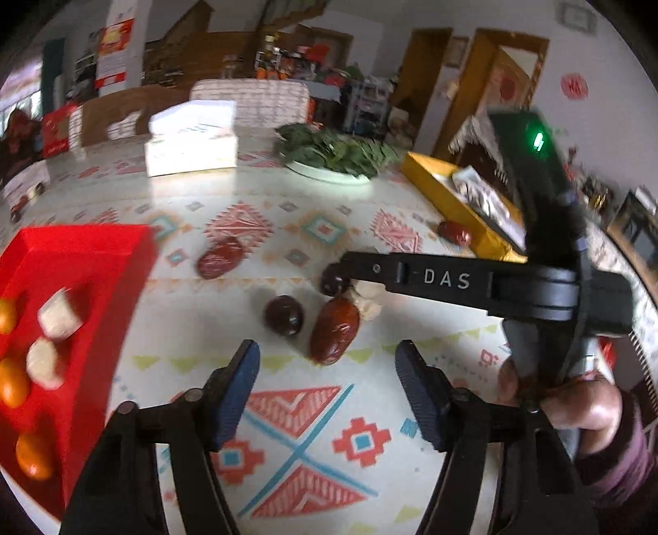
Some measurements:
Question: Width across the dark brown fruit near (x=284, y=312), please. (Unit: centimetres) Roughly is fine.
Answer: 3cm

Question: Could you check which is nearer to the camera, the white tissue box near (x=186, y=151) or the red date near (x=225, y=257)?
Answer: The red date

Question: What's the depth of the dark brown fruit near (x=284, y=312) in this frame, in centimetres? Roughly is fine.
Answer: 16cm

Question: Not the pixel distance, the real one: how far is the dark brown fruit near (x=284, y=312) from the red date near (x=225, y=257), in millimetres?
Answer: 69mm

